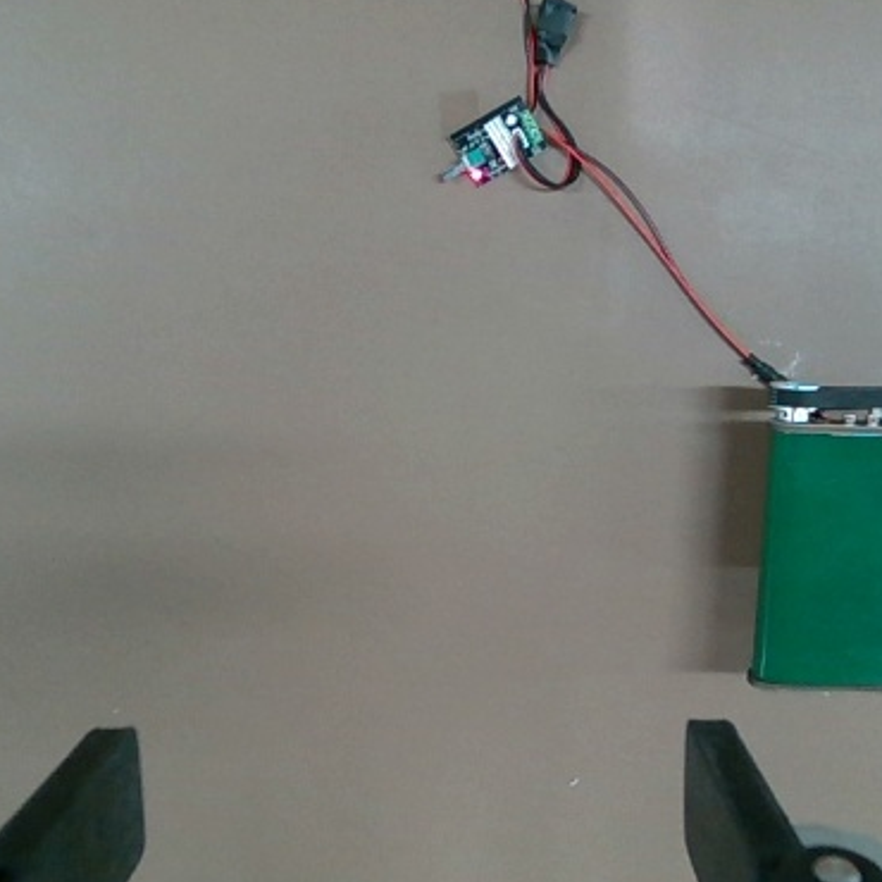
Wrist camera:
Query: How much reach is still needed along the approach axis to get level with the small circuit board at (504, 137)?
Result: 406 millimeters
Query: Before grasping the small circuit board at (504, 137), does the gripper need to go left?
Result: nope
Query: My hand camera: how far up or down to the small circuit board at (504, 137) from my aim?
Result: 183 millimeters up
